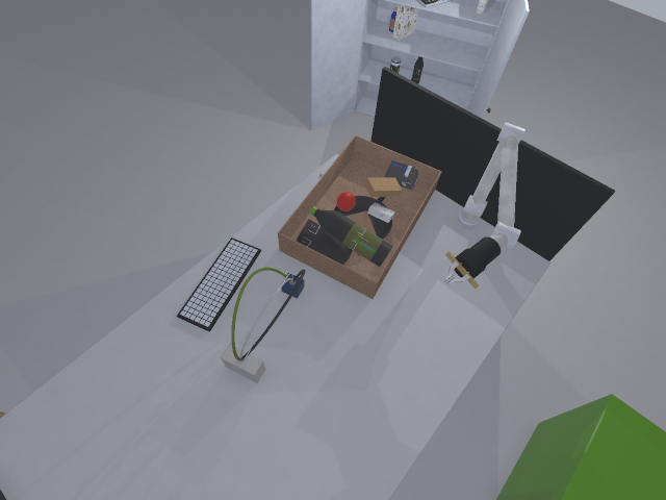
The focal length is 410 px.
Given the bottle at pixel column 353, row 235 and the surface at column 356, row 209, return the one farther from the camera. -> surface at column 356, row 209
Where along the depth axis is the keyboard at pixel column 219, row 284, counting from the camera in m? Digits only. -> 1.46
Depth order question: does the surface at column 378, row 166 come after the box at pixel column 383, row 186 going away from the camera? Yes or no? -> Yes.
